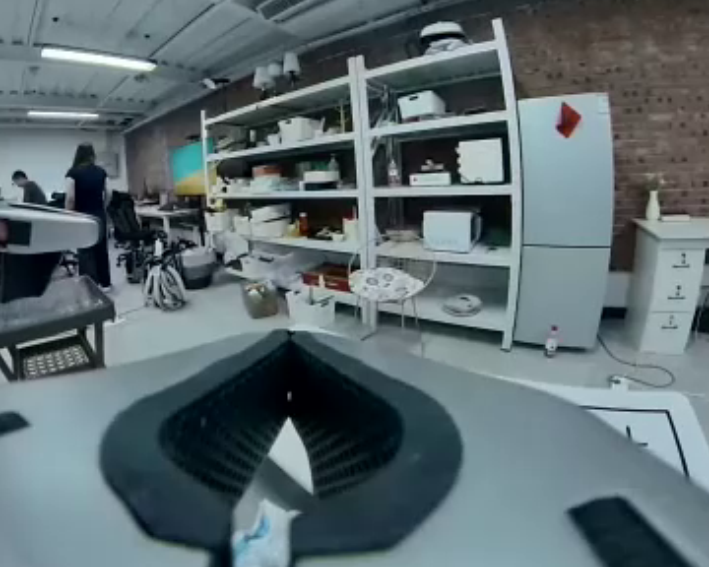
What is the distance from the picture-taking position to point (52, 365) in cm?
105.2

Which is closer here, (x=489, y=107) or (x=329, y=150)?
(x=489, y=107)

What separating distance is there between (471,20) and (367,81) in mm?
1068

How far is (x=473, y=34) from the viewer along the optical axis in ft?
5.83

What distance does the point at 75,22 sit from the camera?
1.27m

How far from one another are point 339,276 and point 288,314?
54.1 cm

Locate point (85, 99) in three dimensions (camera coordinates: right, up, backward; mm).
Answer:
(-4424, 2769, -2978)

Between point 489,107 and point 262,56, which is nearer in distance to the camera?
point 489,107

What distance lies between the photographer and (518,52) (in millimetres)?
1701

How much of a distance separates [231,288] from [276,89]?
212.7 centimetres

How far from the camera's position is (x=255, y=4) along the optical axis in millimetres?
1681

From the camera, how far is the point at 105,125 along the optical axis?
3.75m

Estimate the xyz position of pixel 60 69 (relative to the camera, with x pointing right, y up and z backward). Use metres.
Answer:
(-3.753, 2.479, -1.944)

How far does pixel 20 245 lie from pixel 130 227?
4.69 m

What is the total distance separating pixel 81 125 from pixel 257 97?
382.4 centimetres

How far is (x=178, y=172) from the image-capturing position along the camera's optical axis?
11.092 feet

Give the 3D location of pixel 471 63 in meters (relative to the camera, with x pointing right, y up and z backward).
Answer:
(0.857, 1.376, -1.596)

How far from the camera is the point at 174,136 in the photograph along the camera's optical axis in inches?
158.09

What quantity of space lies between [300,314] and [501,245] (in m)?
1.53

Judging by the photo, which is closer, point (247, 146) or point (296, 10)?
point (296, 10)

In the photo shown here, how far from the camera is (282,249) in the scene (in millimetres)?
3009
